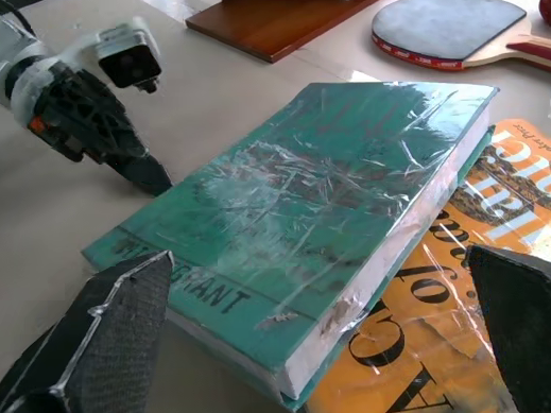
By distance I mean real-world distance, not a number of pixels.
> Pixel (334, 235) and pixel (409, 353): distance?
6.0 cm.
> Out of pixel (90, 112) and pixel (319, 66), which one is the farther away?
Pixel (319, 66).
> So how far away from us is pixel (450, 347) in this picture?
17.6 cm.
> the depth at pixel (334, 235)?
18.9 cm.
> Please report the distance between the lens and pixel (409, 353).
17.7 cm.
> Say which is more distant from the camera: pixel (320, 247) or pixel (135, 285).
Pixel (320, 247).
> How far from pixel (319, 66) is pixel (450, 347)?
29.7 cm.
